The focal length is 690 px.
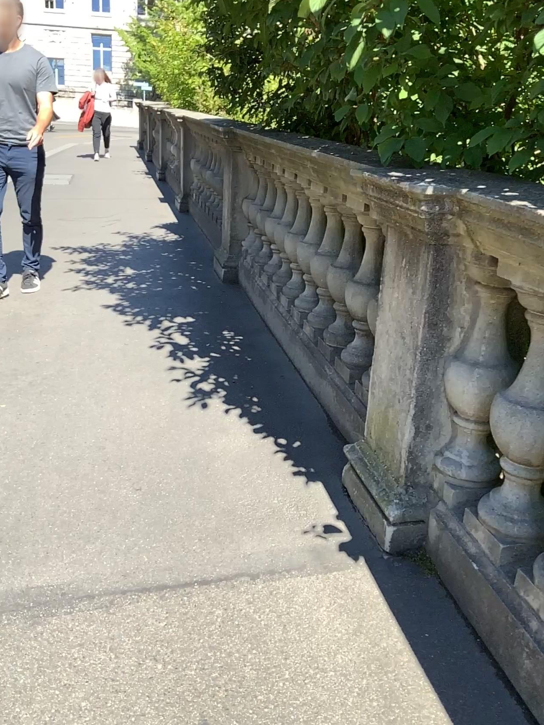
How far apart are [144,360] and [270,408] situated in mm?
811

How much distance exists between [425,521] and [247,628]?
58cm

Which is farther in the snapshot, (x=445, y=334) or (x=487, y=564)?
(x=445, y=334)

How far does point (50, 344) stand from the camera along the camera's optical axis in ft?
11.7

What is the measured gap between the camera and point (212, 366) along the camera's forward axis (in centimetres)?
339

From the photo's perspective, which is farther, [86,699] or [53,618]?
[53,618]

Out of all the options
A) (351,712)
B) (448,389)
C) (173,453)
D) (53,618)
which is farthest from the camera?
(173,453)

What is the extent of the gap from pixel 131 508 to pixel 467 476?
105 centimetres

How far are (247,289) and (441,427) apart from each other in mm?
2812

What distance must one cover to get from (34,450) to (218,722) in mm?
1385

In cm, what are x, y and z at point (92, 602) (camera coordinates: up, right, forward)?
(-63, -47, 183)

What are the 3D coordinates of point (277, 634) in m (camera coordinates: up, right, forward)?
(-0.68, 0.01, 1.73)

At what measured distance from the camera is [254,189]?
4.40 metres

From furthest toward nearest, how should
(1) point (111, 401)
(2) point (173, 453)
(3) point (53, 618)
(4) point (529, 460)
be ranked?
(1) point (111, 401)
(2) point (173, 453)
(3) point (53, 618)
(4) point (529, 460)

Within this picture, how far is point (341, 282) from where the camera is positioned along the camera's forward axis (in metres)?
2.91

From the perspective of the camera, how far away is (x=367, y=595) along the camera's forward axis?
1.87 metres

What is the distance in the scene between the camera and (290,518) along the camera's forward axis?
220 cm

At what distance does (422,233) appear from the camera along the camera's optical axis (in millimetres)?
1828

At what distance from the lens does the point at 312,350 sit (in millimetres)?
3135

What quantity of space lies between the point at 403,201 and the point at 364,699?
49.0 inches

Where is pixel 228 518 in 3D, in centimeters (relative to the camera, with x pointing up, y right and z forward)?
(-49, -14, 219)

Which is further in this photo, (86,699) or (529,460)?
(529,460)

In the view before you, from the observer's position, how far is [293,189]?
11.7 ft
